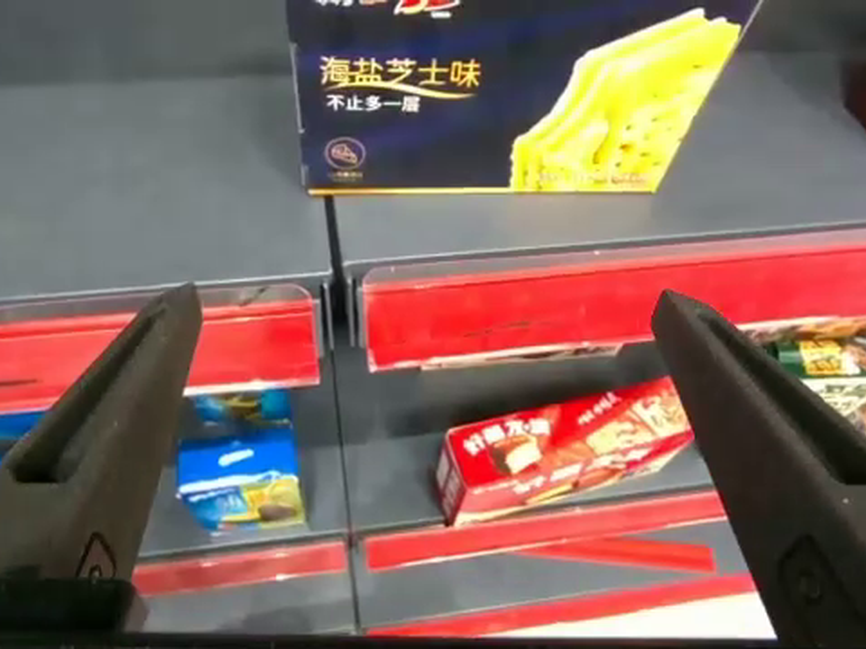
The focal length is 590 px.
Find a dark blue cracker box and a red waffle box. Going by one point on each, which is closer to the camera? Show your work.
Dark blue cracker box: pixel (473, 96), depth: about 22.1 cm
Red waffle box: pixel (529, 457), depth: about 51.5 cm
Comparison: 22.1 < 51.5
Closer to the camera: dark blue cracker box
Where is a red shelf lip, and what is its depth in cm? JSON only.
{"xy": [410, 548], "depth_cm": 59.6}
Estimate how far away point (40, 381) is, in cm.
23.3
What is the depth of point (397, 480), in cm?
61.2
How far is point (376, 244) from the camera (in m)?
0.244
